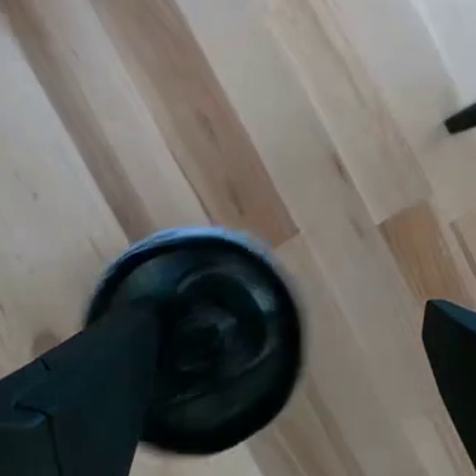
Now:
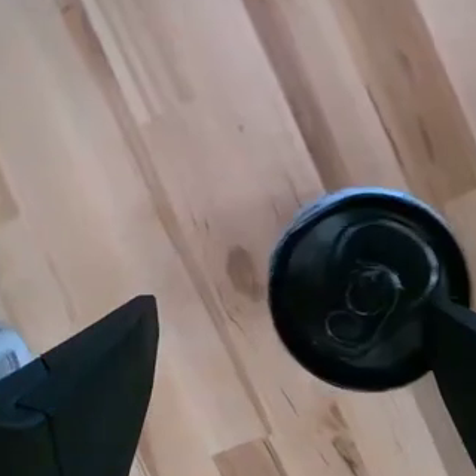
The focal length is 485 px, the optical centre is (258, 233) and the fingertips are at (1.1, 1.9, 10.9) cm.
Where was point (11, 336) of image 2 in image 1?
out of view
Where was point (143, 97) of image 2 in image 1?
out of view
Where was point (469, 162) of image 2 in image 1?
[276, 217]
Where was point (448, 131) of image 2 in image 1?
[255, 188]
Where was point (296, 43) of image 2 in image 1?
[89, 101]
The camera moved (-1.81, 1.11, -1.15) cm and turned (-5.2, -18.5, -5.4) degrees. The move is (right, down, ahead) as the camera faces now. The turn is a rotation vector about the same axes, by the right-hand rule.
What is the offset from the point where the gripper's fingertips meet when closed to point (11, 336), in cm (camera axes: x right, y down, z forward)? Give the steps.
Match in image 1: out of view, so can't triangulate
Depth ≈ 30.7 cm
Right of the camera ≈ -15.8 cm
Down from the camera ≈ 6.6 cm
Offset = (right, down, depth) - fingertips = (-15.8, 6.6, 30.7) - (1.1, 1.9, 10.9) = (-16.9, 4.7, 19.8) cm
Between the fingers? no
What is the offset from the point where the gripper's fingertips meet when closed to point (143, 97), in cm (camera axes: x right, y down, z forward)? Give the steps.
Match in image 1: out of view, so can't triangulate
Depth ≈ 29.5 cm
Right of the camera = (x - centre x) * depth / focal length = (143 - 258) * 29.5 / 485 = -7.0 cm
Down from the camera = (y - centre y) * depth / focal length = (97 - 233) * 29.5 / 485 = -8.3 cm
Offset = (right, down, depth) - fingertips = (-7.0, -8.3, 29.5) - (1.1, 1.9, 10.9) = (-8.1, -10.2, 18.6) cm
Between the fingers? no
